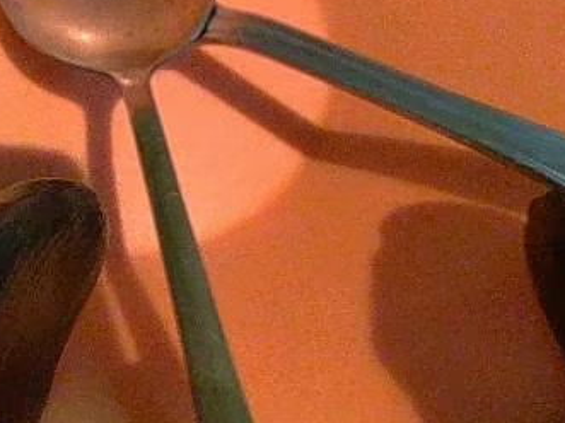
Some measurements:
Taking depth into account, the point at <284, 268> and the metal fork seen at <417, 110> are 3.6 cm apart.
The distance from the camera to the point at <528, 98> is 12.2 cm.
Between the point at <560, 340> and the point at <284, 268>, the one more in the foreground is the point at <560, 340>.
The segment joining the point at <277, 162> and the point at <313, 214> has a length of 1.5 cm.
